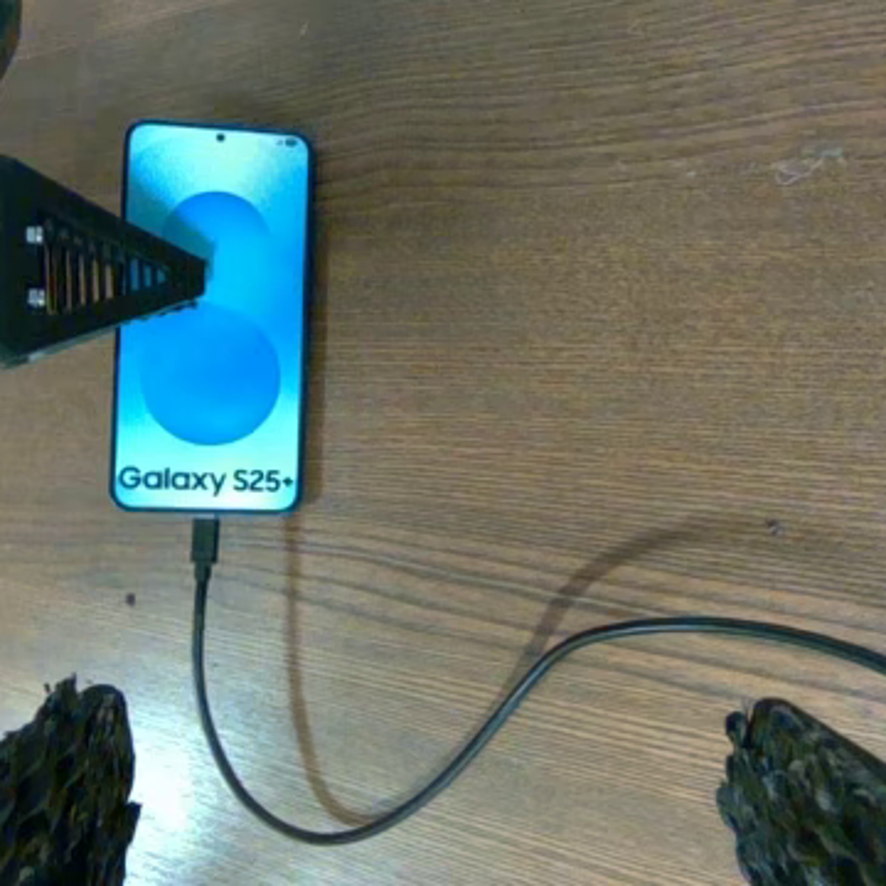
up or down in the picture so the gripper points at the phone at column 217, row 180 up
Find the left/right offset of the phone relative to the tips of the gripper. Use millimetres. Leave out the unit. Count right as positive. -93
Quick one: depth of the phone in millimetres? Leave out the unit. 324
